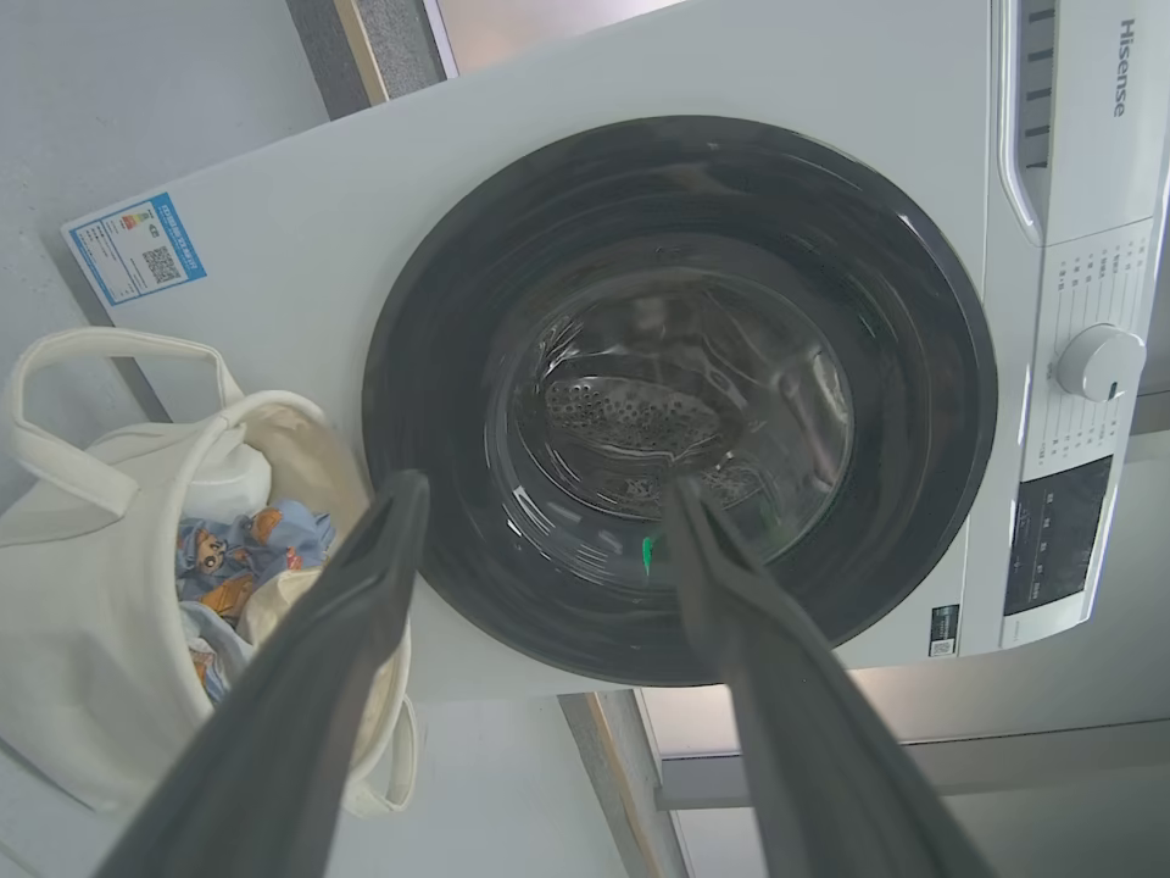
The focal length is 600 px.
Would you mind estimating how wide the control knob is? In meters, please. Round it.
0.06 m

